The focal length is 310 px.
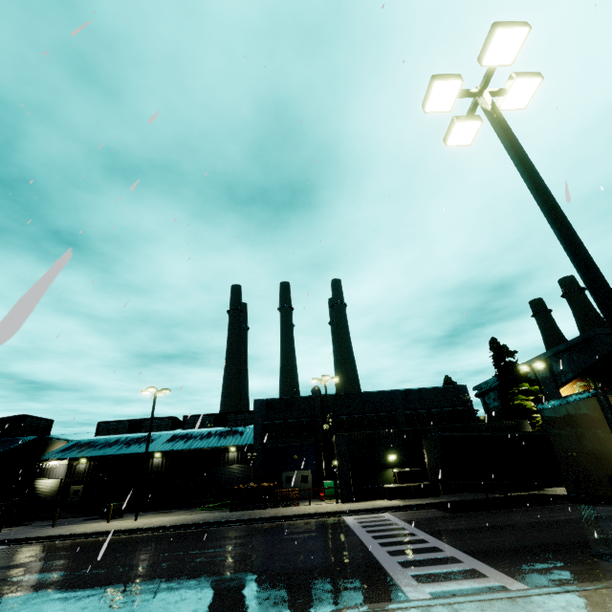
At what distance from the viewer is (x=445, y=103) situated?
6996 millimetres

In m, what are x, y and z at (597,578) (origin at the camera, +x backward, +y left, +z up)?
(-7.43, -7.07, -6.60)

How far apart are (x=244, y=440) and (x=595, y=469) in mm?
32883

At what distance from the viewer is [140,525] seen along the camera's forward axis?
2061 centimetres

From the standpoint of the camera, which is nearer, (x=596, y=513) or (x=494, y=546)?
(x=494, y=546)

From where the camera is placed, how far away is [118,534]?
19141 mm

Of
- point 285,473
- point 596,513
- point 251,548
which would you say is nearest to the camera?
point 251,548

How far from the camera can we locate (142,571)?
11.0 metres

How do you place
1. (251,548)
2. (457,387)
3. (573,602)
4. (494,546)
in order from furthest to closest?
(457,387) → (251,548) → (494,546) → (573,602)

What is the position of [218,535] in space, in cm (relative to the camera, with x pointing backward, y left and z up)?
(-1638, 468, -1231)

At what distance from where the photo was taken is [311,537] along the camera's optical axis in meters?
14.2

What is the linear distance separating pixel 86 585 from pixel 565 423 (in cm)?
1626

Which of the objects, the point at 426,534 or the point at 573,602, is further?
the point at 426,534

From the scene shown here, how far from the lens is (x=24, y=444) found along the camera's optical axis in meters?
34.1

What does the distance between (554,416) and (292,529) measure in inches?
548

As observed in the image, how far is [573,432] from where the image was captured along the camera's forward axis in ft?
31.0

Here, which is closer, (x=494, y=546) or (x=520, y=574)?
(x=520, y=574)

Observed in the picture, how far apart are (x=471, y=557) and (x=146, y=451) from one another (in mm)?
24672

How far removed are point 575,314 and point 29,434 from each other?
7729 cm

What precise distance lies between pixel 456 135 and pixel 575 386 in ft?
95.0

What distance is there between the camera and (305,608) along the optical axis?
277 inches

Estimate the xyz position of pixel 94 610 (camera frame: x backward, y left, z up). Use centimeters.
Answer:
(-789, 546, -785)

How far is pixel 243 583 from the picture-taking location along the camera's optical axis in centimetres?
895
